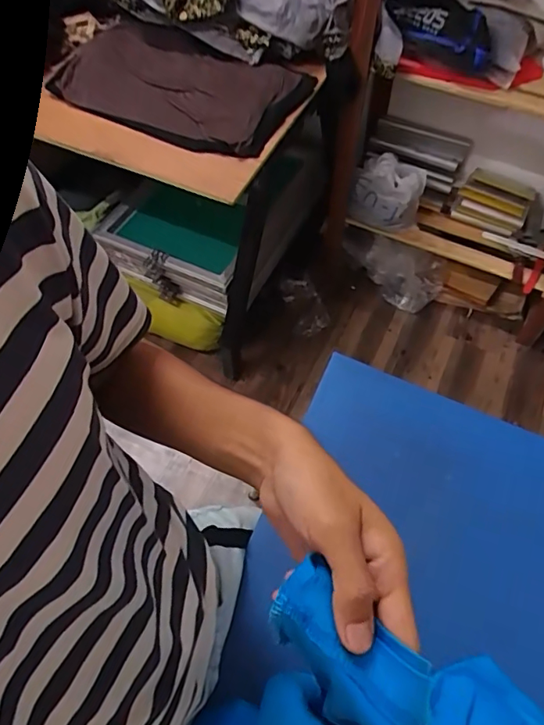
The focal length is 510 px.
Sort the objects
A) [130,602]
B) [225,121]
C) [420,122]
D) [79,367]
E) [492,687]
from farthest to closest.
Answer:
[420,122] → [225,121] → [492,687] → [130,602] → [79,367]

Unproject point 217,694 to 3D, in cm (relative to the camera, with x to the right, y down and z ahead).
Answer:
(-5.8, 35.6, 55.1)

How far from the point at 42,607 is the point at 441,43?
1439mm

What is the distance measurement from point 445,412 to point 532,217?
3.935ft

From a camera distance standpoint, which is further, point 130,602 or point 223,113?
point 223,113

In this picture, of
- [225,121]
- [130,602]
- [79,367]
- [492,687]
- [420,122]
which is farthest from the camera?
[420,122]

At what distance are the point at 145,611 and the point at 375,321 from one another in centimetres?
162.6

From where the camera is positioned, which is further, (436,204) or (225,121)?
(436,204)

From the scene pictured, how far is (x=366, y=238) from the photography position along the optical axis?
5.808ft

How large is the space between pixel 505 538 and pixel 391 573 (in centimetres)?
62.4

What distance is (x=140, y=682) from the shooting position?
37.1 cm

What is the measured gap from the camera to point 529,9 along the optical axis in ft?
4.29

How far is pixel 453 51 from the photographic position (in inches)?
48.88

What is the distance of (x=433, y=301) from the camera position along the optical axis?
1.93m

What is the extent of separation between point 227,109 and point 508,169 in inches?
39.08

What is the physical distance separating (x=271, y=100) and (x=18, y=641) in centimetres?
116.6

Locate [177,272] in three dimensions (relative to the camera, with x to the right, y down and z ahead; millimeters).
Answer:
(-280, -269, 1527)

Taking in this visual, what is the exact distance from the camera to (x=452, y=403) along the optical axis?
2.576ft

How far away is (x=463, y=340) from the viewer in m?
1.83

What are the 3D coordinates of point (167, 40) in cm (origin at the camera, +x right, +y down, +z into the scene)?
(-27.8, -85.8, 136.4)

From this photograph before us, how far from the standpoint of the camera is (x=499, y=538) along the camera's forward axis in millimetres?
787

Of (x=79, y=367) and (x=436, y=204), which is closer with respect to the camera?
(x=79, y=367)

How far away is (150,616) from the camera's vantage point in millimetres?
379
